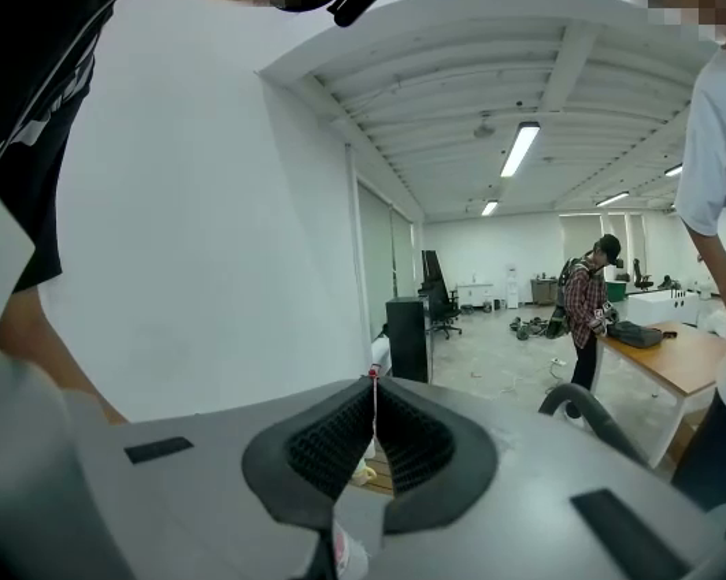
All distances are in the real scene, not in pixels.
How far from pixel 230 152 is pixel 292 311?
91.5 cm

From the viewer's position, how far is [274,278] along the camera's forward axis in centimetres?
108.9

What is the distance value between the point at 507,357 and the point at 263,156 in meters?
3.634

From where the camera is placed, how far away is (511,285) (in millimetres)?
4885

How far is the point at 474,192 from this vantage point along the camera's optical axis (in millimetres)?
3703

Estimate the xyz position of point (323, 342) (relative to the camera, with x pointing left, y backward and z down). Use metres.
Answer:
(0.284, -1.482, 0.385)

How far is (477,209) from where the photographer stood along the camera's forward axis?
4491mm

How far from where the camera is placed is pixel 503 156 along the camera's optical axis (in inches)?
88.04

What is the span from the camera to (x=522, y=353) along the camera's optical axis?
263.1cm

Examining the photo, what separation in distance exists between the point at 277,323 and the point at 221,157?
88.2 cm

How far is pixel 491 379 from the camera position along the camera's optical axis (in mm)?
2195

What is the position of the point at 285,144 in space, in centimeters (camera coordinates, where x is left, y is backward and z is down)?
(50.5, -110.3, -91.9)

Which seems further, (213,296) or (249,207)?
(249,207)

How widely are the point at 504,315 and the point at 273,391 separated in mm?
5566

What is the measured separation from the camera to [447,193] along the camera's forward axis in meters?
3.822

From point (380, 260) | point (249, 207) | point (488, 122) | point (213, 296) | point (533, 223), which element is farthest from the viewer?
point (533, 223)

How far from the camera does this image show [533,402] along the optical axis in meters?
1.577

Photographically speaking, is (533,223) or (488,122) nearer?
(488,122)

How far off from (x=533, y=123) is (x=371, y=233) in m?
2.340

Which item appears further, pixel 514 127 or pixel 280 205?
pixel 514 127

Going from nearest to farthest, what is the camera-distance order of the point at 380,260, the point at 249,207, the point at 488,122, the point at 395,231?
1. the point at 249,207
2. the point at 488,122
3. the point at 380,260
4. the point at 395,231

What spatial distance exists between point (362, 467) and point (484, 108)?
3.021m

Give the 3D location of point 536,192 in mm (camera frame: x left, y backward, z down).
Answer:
(-3813, -3409, -2125)
